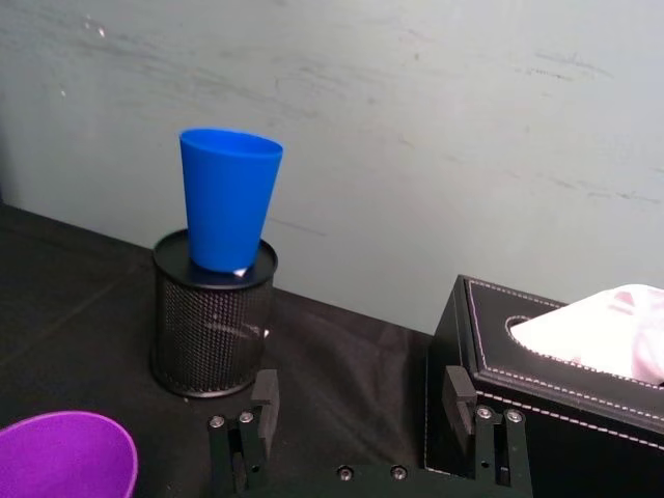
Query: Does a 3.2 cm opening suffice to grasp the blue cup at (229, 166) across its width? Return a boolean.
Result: False
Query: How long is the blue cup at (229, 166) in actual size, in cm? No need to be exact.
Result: 10 cm
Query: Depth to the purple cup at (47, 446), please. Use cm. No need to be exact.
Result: 18 cm
